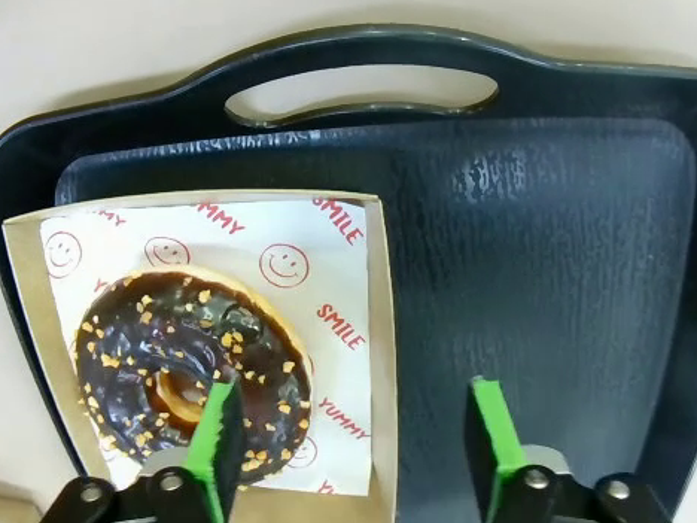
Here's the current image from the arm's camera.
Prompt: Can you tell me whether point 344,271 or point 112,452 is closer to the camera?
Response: I'd say point 344,271.

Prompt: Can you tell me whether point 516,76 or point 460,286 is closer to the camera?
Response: I'd say point 516,76.

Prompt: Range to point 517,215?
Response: 19 cm.

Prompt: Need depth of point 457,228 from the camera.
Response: 19 cm.

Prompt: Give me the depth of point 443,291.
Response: It's about 20 cm away.

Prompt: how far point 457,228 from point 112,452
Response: Around 17 cm.

